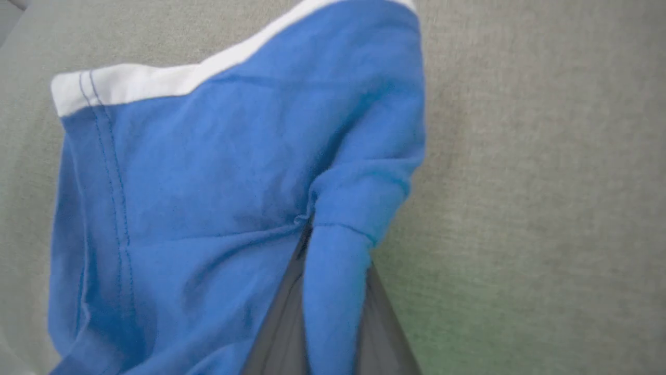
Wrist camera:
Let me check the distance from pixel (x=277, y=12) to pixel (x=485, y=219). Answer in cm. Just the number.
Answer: 19.0
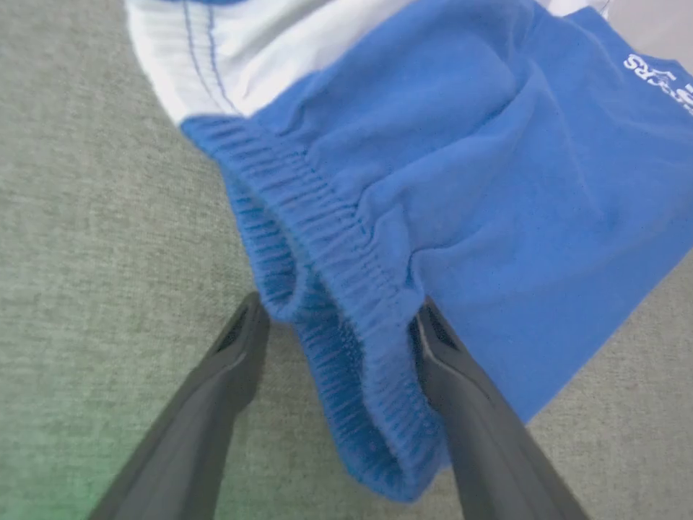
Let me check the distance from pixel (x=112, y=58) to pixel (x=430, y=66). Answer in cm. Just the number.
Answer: 9.9
